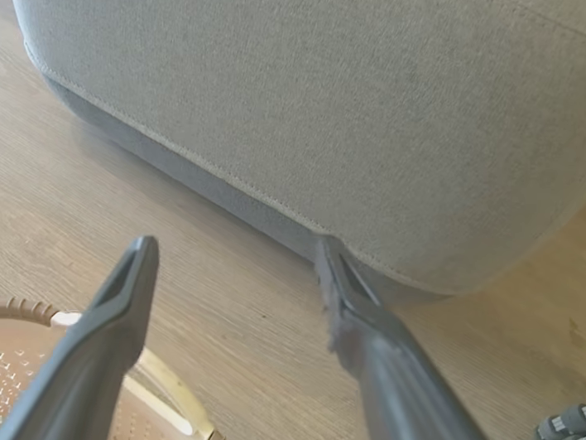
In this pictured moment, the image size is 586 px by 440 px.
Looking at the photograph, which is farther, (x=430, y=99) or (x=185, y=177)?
(x=185, y=177)

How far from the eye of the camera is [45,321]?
9.05 inches

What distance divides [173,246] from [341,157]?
9.49 inches

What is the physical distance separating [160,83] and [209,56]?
66 millimetres

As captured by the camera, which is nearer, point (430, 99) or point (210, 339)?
point (430, 99)

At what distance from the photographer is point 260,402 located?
38.9cm

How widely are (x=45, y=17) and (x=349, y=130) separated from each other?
319mm

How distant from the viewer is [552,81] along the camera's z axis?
0.252 m

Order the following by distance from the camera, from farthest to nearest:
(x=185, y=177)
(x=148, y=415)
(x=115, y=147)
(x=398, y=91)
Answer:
(x=115, y=147) → (x=185, y=177) → (x=398, y=91) → (x=148, y=415)

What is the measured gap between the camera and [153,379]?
216mm

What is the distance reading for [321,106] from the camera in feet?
0.993

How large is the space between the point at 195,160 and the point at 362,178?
0.557ft

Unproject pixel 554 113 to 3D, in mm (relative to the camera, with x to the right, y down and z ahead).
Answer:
(160, -65, 259)

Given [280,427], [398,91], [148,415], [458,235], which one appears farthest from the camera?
[280,427]

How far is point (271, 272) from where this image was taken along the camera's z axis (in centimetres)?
48.4

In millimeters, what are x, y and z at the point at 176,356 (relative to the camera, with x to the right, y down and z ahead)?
(-113, 132, 389)

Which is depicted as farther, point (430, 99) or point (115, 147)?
point (115, 147)

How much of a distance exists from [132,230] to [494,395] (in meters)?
0.446

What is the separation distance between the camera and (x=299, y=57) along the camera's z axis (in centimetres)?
28.9

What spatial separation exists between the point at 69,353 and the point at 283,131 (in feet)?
0.924

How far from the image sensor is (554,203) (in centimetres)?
30.3

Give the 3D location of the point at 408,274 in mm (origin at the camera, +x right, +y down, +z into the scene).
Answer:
(101, 48, 377)

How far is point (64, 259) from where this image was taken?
413 mm
